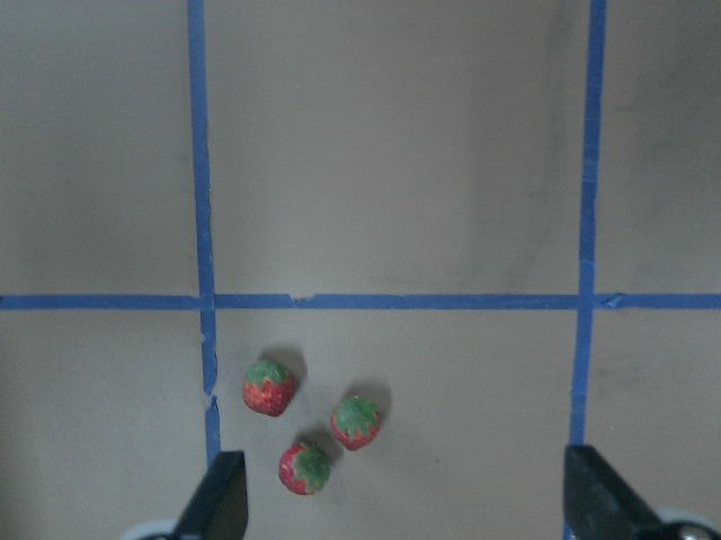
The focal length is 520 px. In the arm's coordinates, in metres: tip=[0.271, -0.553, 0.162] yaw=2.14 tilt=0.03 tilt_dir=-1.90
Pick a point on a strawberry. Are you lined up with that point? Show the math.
Strawberry: pixel (268, 383)
Going straight down, the gripper lands at: (389, 339)
Gap right in the image ≈ -0.074 m
Gap up in the image ≈ -0.021 m
Image right, in the arm's axes = (cos(yaw), sin(yaw)) = (cos(2.14), sin(2.14)) = (-0.539, 0.842)
Image up, in the arm's axes = (-sin(yaw), cos(yaw)) = (-0.842, -0.539)
Move = gap right × image right + gap up × image up = -0.074 × (-0.539, 0.842) + (-0.021) × (-0.842, -0.539) = (0.058, -0.051) m
New position = tip + move = (0.271, -0.553) + (0.058, -0.051) = (0.329, -0.604) m
Distance to move = √(0.058² + (-0.051)²) = 0.077 m
Lined up (within 0.02 m)? 0.077 ≥ 0.02, so no
